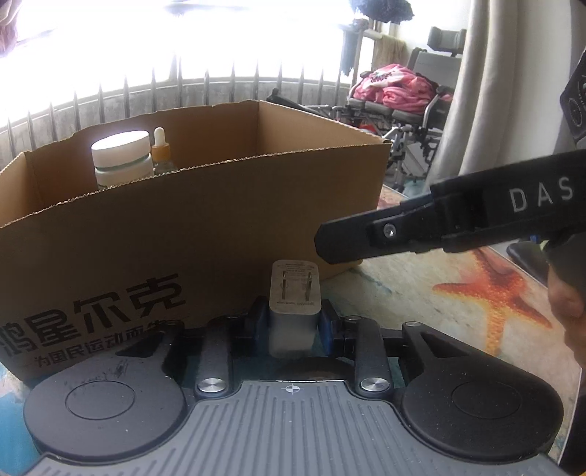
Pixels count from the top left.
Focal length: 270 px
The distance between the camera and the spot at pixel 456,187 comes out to 6.6 cm.
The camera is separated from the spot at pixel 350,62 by 148.2 cm.
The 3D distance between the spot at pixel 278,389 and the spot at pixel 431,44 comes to 186.9 cm.
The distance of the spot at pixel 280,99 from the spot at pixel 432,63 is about 96.5 cm.
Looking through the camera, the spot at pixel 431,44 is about 114.9 cm away.
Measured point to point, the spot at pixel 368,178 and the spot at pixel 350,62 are 178.7 cm apart.
